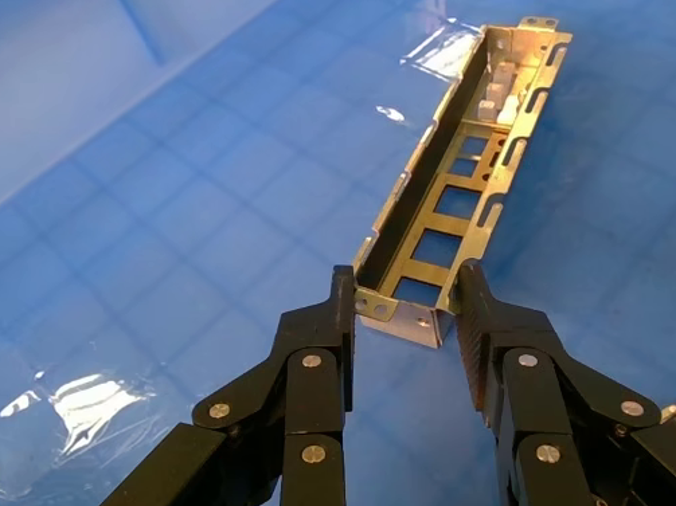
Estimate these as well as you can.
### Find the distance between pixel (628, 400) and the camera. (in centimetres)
10.3 centimetres.

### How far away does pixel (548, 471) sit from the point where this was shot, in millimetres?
85 millimetres.

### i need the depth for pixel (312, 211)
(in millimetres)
221 millimetres.

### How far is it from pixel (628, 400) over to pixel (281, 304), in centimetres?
12.2 centimetres.

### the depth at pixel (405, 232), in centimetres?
20.6 centimetres.

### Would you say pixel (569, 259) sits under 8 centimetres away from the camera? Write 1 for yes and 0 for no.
0

